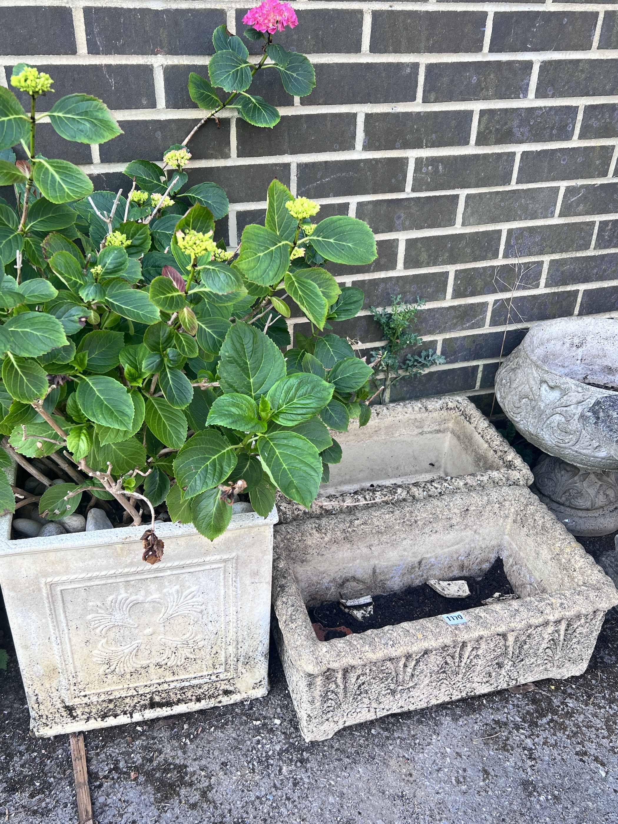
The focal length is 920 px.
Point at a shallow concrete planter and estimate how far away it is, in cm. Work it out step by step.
Pixel: (415, 458)
Edges: (277, 500), (502, 438)
Apparent size = sqrt((502 - 277)^2 + (500 - 438)^2) = 233 px
True size: about 44.9 cm
Depth = focal length * true size / apparent size = 920 * 44.9 / 233 = 177.3 cm
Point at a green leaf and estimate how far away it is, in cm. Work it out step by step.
Pixel: (249, 362)
Edges: (236, 323), (259, 397)
Apparent size = sqrt((259 - 236)^2 + (397 - 323)^2) = 77 px
True size: about 9.8 cm
Depth = focal length * true size / apparent size = 920 * 9.8 / 77 = 117.1 cm
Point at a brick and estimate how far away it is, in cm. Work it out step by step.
Pixel: (97, 85)
Edges: (8, 78), (153, 86)
Apparent size = sqrt((153 - 8)^2 + (86 - 78)^2) = 145 px
True size: about 21.6 cm
Depth = focal length * true size / apparent size = 920 * 21.6 / 145 = 137.0 cm
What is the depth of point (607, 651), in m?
1.58
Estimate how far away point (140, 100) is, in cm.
139.3
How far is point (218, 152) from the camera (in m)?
1.47
